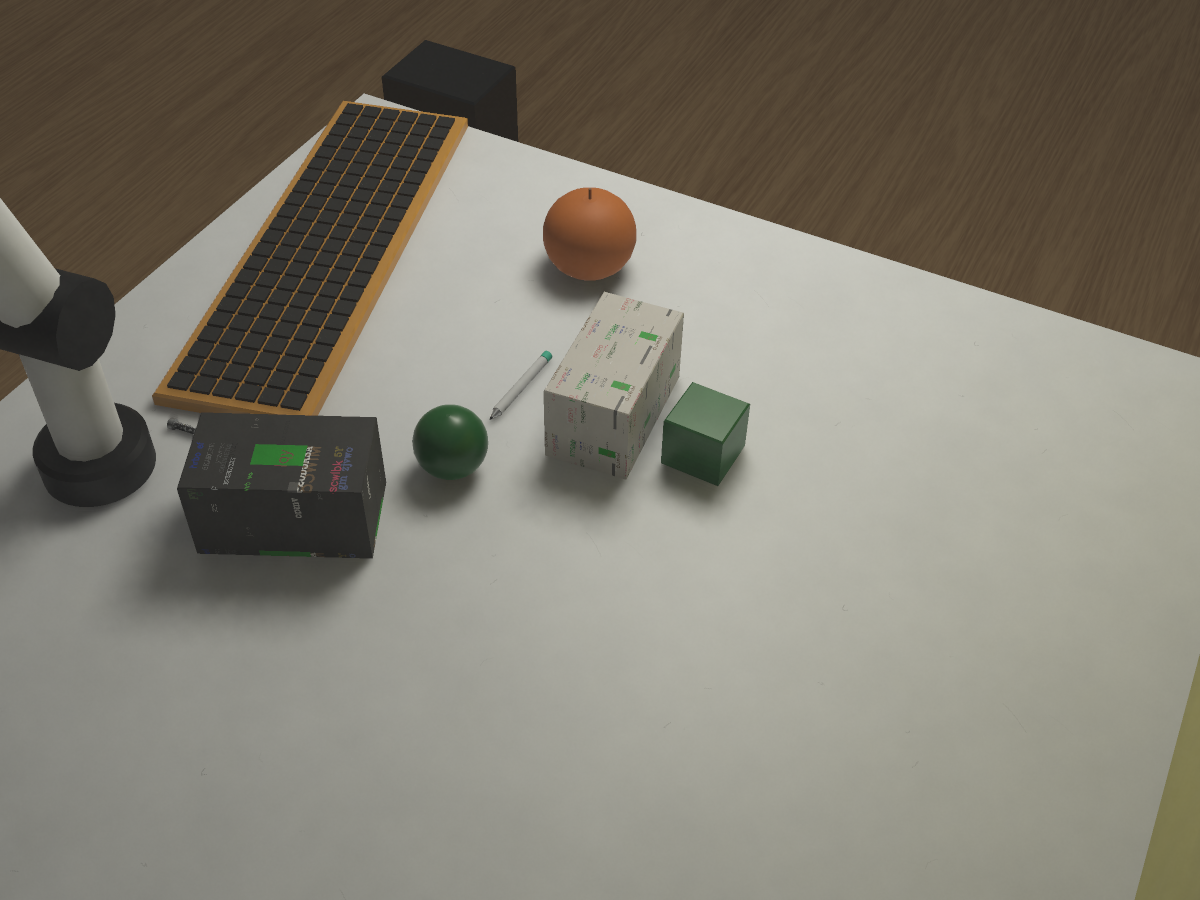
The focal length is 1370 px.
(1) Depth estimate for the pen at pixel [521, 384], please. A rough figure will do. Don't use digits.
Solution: One hundred ten centimetres
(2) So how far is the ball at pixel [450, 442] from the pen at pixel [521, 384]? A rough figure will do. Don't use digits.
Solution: Twelve centimetres
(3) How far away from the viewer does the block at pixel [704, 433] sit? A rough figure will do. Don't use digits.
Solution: One hundred one centimetres
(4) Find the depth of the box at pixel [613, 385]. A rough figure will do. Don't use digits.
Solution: One hundred one centimetres
